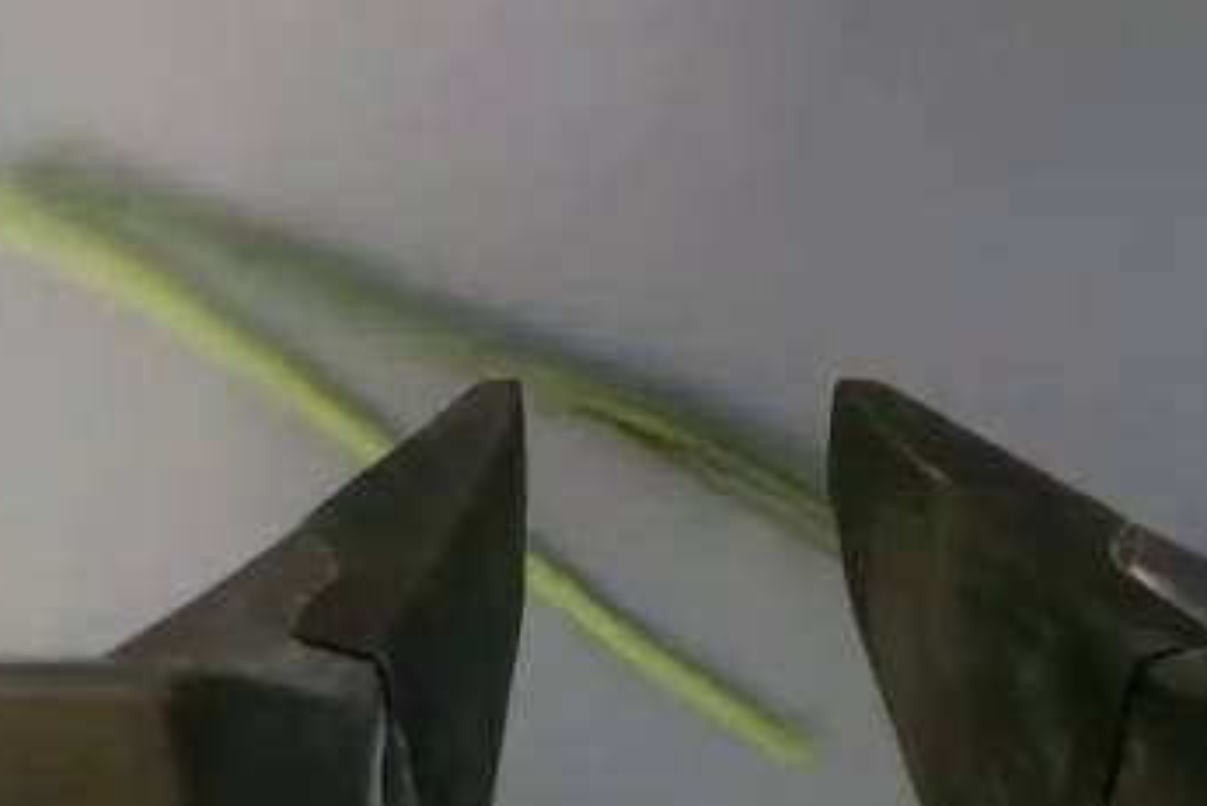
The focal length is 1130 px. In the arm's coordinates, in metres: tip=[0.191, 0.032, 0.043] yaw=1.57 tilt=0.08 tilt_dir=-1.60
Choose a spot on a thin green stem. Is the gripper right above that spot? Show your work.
Thin green stem: at (176, 315)
Where the gripper would land: (676, 278)
Offset right in the image ≈ -0.068 m
Offset up in the image ≈ -0.006 m
Image right, in the arm's axes = (cos(yaw), sin(yaw)) = (cos(1.57), sin(1.57)) = (0.001, 1.000)
Image up, in the arm's axes = (-sin(yaw), cos(yaw)) = (-1.000, 0.001)
Move = offset right × image right + offset up × image up = -0.068 × (0.001, 1.000) + (-0.006) × (-1.000, 0.001) = (0.006, -0.068) m
Goal = tip + move = (0.191, 0.032) + (0.006, -0.068) = (0.197, -0.036) m
Length of the move = √(0.006² + (-0.068)²) = 0.068 m
Lined up (within 0.02 m)? 0.068 ≥ 0.02, so no
